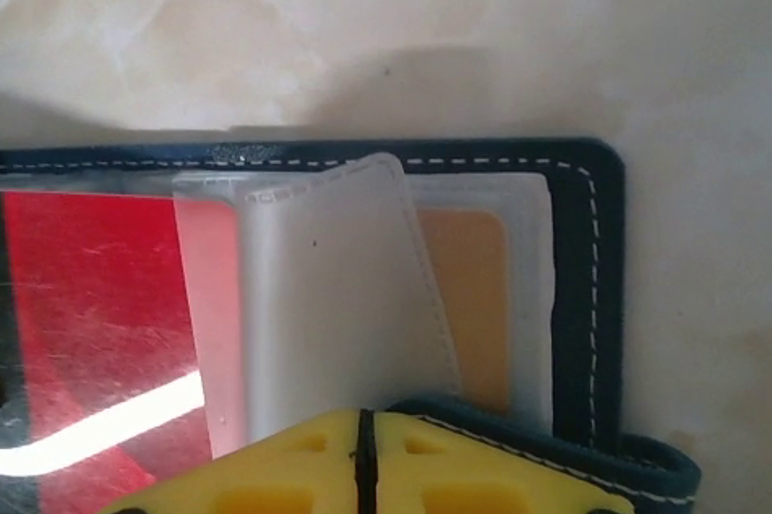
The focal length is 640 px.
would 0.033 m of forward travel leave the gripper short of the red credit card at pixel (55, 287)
nope
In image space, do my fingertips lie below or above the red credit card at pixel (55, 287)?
In the photo, the fingertips are below the red credit card at pixel (55, 287).
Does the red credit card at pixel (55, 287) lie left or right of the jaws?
I'm going with left.
